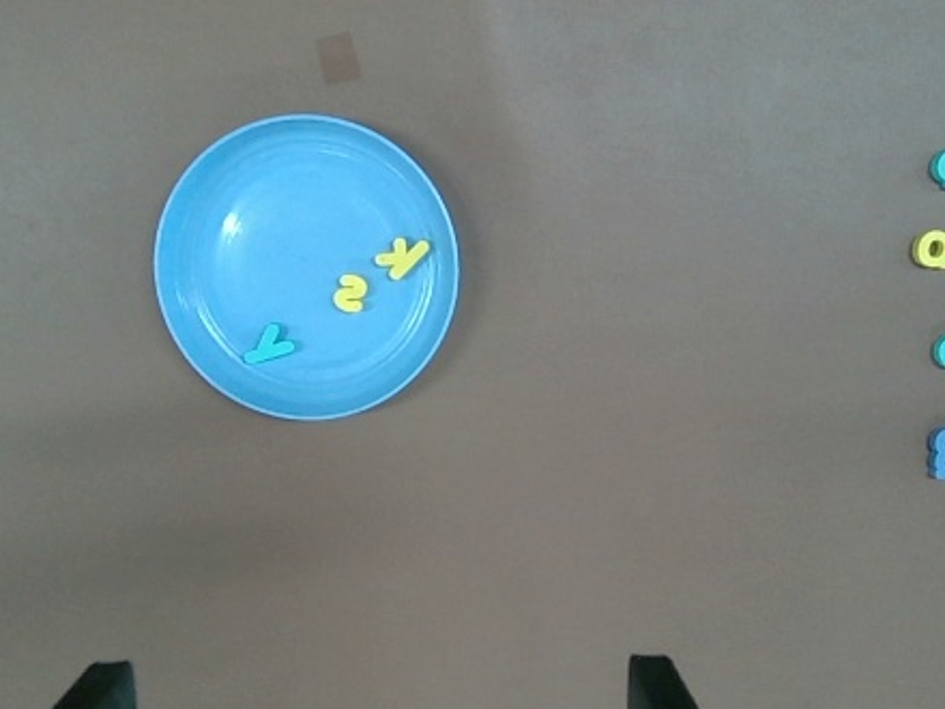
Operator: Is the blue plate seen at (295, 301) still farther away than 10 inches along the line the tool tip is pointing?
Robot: Yes.
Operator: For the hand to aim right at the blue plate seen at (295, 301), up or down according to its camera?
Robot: Up, as the camera sees it.
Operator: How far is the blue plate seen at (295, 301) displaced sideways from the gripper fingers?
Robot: Roughly 3.4 inches left for the blue plate seen at (295, 301).
